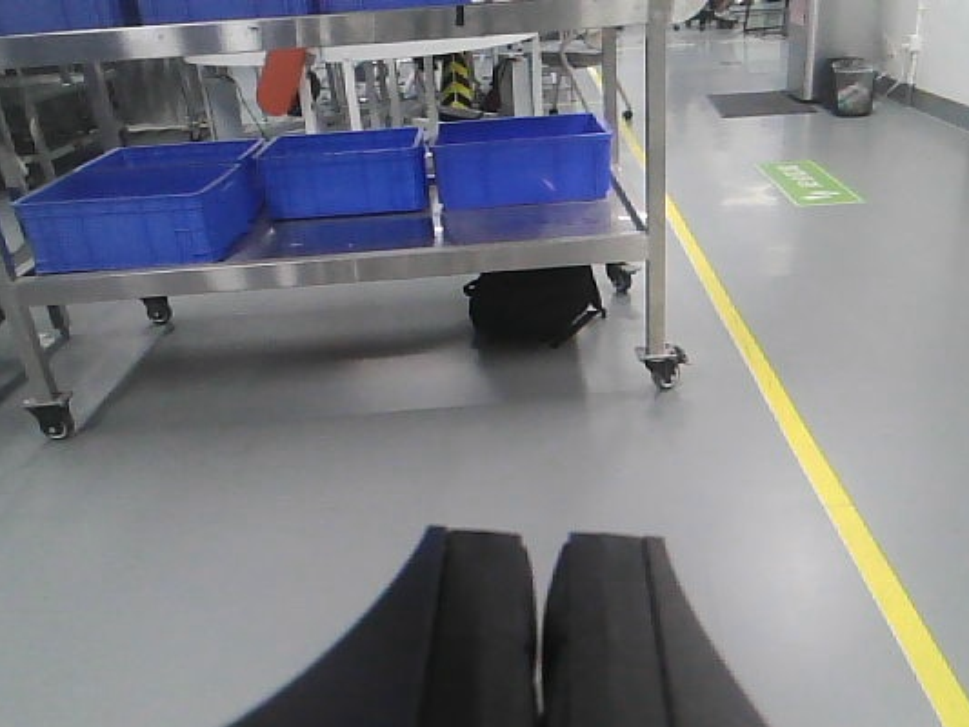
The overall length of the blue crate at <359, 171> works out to 15.8 in.
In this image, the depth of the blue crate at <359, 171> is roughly 88.1 in.
